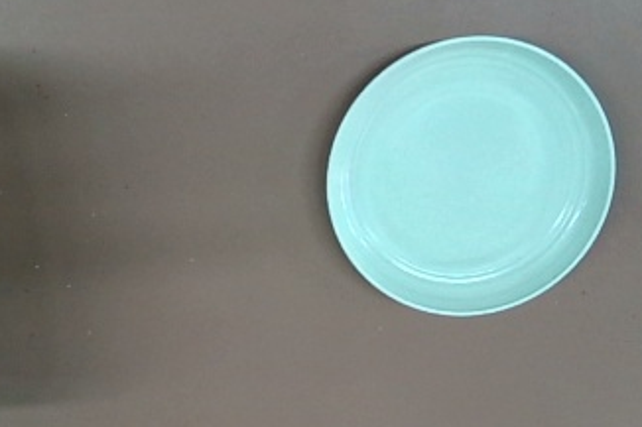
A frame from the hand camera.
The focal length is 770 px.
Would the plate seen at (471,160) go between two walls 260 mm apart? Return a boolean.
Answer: True
